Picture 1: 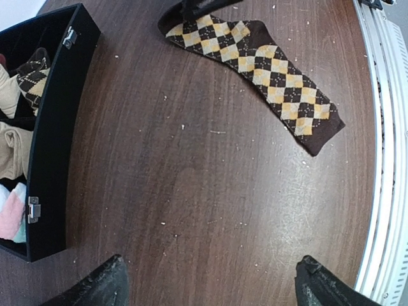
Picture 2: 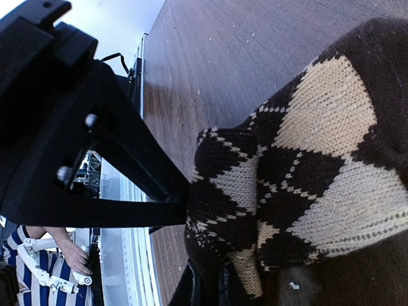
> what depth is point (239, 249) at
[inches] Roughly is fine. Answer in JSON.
{"result_in": 3}
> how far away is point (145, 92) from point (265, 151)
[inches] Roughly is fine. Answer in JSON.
{"result_in": 11}
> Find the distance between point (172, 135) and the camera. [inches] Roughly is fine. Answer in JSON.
{"result_in": 8}
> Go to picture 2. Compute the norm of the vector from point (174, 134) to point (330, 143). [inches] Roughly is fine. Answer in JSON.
{"result_in": 6}
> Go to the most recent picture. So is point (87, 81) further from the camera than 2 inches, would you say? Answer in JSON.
{"result": true}
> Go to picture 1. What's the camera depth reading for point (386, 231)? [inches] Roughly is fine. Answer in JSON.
{"result_in": 9}
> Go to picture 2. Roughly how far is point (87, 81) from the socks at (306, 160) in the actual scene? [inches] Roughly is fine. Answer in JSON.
{"result_in": 3}
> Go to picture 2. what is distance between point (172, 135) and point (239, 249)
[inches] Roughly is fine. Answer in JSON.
{"result_in": 5}
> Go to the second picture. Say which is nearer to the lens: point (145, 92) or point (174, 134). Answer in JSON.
{"result": "point (174, 134)"}
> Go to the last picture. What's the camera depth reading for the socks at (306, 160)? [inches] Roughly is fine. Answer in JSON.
{"result_in": 3}
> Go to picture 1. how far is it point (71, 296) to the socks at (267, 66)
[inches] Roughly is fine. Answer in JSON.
{"result_in": 12}
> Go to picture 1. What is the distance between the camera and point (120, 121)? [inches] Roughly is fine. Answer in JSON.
{"result_in": 11}
